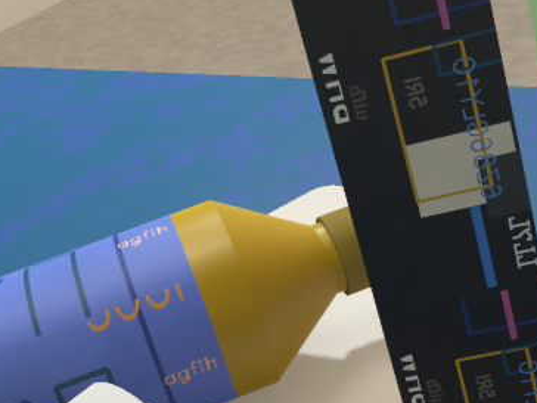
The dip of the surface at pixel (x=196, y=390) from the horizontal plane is 72°.
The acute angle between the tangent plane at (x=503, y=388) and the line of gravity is 0°.
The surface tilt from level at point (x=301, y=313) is 84°.
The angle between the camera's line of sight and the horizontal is 26°.
